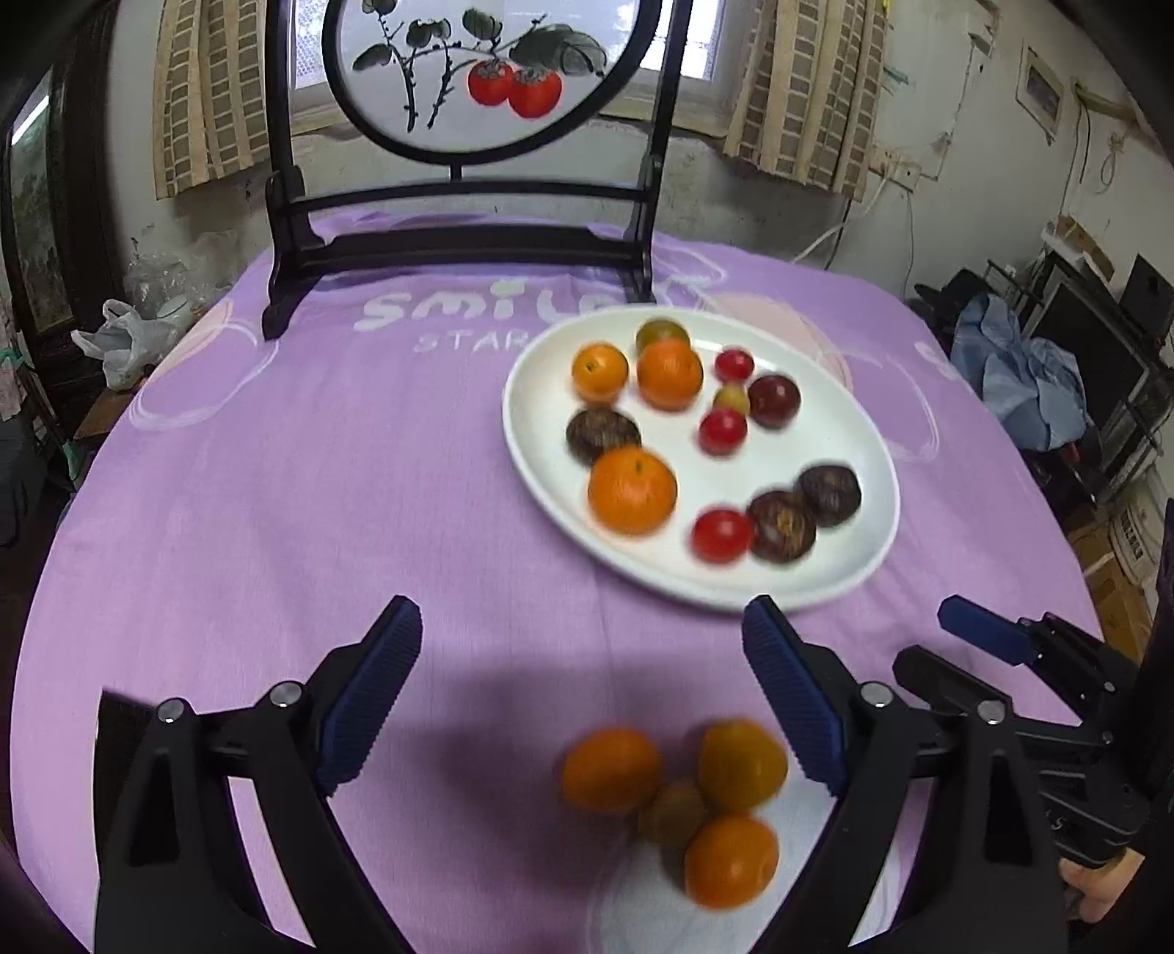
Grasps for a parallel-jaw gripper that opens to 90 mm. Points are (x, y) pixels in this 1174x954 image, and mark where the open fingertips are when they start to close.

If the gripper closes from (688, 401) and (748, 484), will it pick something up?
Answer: No

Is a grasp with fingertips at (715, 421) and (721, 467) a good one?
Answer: Yes

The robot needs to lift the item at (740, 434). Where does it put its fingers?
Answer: [[684, 437], [751, 449]]

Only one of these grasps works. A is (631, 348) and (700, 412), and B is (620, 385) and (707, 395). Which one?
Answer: B

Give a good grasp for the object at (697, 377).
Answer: [[602, 366], [727, 410]]

